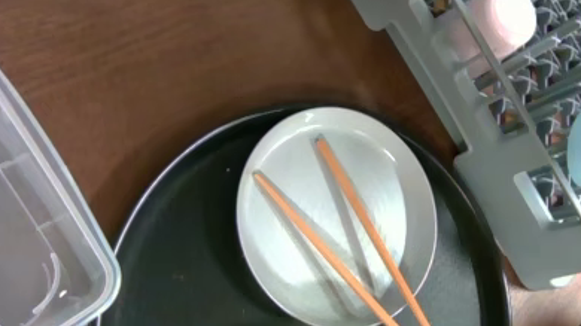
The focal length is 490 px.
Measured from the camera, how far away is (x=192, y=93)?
40.4 cm

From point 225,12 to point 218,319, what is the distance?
0.258m

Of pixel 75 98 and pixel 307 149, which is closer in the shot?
pixel 75 98

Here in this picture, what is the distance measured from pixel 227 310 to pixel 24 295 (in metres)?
0.132

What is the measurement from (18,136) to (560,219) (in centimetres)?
42.4

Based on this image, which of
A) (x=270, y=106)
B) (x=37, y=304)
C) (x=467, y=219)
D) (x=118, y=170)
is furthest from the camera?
(x=467, y=219)

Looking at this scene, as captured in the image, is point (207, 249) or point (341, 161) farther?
point (341, 161)

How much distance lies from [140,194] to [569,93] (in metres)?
0.492

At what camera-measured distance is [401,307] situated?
16.05 inches

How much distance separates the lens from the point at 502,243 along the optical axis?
47.6 centimetres

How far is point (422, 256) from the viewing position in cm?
42.7

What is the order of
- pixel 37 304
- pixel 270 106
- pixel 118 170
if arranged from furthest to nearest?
pixel 270 106, pixel 118 170, pixel 37 304

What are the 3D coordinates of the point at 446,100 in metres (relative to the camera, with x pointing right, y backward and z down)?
(0.150, -0.454, -0.060)

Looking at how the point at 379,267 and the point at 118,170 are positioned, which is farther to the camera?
the point at 379,267

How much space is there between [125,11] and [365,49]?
22.0cm

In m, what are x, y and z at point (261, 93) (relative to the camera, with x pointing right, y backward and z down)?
(-0.024, -0.427, -0.060)

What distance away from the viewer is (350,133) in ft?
1.427

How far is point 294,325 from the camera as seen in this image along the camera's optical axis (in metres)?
0.381

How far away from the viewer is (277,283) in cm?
38.1

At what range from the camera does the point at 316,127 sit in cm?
42.4

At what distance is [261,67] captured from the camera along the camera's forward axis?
17.04 inches

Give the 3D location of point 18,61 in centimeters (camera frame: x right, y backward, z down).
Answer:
(-19.0, -36.2, -7.1)

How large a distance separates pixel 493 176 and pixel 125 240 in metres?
0.329
